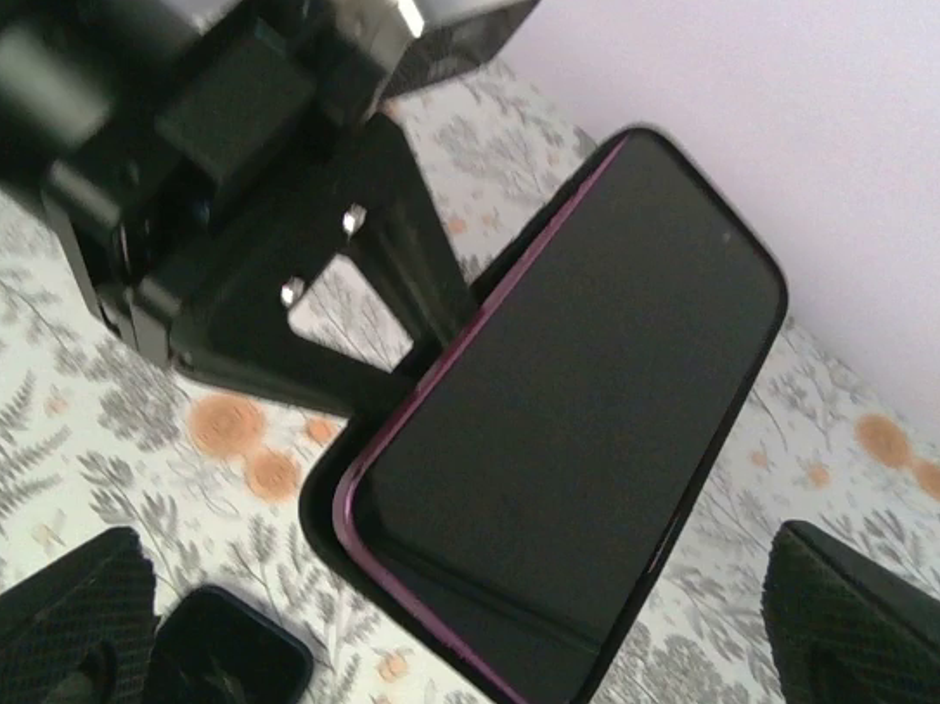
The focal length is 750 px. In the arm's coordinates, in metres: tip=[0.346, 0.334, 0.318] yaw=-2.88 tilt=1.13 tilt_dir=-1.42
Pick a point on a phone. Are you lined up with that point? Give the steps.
Phone: pixel (572, 424)
Spot straight below the gripper: below the picture
Offset right in the picture ≈ 0.035 m
Offset up in the picture ≈ 0.054 m
Picture right, in the arm's axes = (cos(yaw), sin(yaw)) = (cos(-2.88), sin(-2.88)) = (-0.966, -0.259)
Picture up, in the arm's axes = (-sin(yaw), cos(yaw)) = (0.259, -0.966)
Move = offset right · picture right + offset up · picture up = 0.035 · (-0.966, -0.259) + 0.054 · (0.259, -0.966) = (-0.020, -0.061) m
Goal = tip + move = (0.346, 0.334) + (-0.020, -0.061) = (0.326, 0.273) m
Length of the move = √((-0.020)² + (-0.061)²) = 0.064 m
Lined up (within 0.02 m)? 0.064 ≥ 0.02, so no
